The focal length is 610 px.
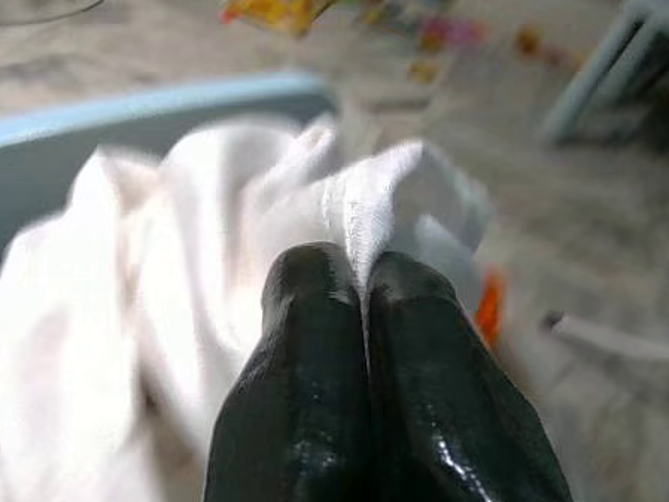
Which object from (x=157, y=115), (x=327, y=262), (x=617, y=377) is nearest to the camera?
(x=327, y=262)

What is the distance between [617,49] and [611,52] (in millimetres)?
13

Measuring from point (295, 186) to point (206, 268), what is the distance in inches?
1.04

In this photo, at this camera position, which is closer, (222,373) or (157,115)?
(222,373)

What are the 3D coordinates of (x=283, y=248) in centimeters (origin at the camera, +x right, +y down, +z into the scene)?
(-1.0, 0.0, 11.2)

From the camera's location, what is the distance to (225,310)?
12.3cm

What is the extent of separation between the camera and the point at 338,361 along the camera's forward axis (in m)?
0.065

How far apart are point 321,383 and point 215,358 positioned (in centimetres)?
5.9

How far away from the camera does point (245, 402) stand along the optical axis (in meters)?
0.063

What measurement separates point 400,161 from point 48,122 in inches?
11.27

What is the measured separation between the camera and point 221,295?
0.125 metres

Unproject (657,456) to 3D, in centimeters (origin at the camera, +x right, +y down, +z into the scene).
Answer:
(51.3, 32.7, 97.5)

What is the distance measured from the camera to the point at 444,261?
103 millimetres

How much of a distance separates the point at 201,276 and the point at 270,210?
0.84 inches

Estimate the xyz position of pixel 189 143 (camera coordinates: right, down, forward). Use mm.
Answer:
(-38, -28, 157)

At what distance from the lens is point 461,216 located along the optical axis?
11.2 cm

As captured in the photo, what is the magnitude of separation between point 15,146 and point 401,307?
0.994ft

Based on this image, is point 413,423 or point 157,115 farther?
point 157,115

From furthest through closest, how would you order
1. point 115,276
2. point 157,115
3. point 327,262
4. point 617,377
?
point 617,377
point 157,115
point 115,276
point 327,262

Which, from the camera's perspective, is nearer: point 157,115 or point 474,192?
point 474,192

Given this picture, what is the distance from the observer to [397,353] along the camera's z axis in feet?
0.222

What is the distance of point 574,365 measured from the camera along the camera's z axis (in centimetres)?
106.1

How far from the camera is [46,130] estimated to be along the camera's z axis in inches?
12.65
